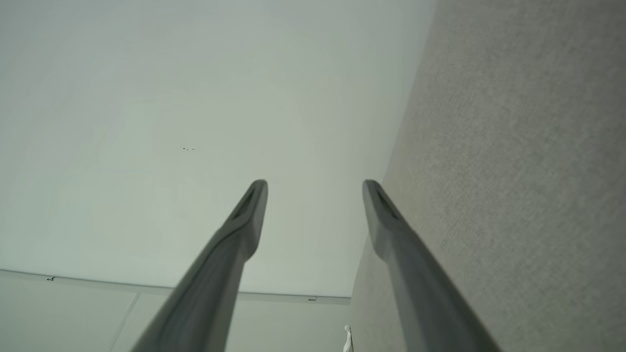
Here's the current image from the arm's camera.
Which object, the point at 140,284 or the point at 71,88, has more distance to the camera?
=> The point at 140,284.
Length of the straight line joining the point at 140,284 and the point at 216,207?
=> 70.8 centimeters.
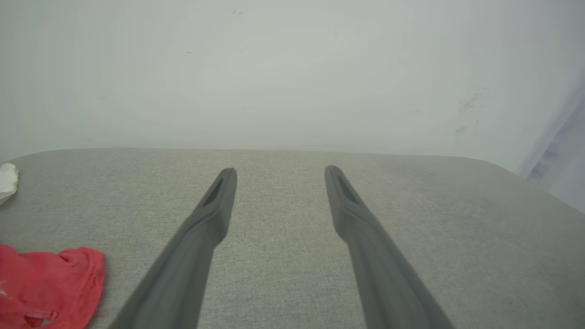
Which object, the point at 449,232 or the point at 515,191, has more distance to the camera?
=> The point at 515,191.
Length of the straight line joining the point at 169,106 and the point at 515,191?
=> 79.1 centimeters.
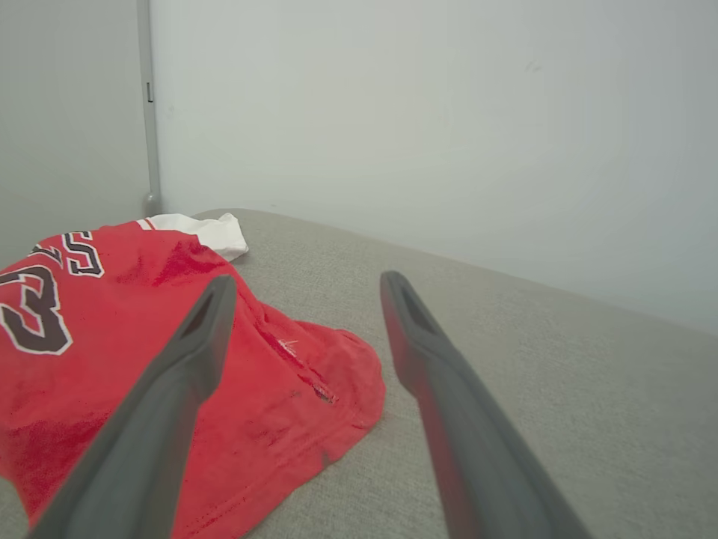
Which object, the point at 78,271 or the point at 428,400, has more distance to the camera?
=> The point at 78,271.
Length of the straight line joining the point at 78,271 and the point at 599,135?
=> 67.7 centimeters.
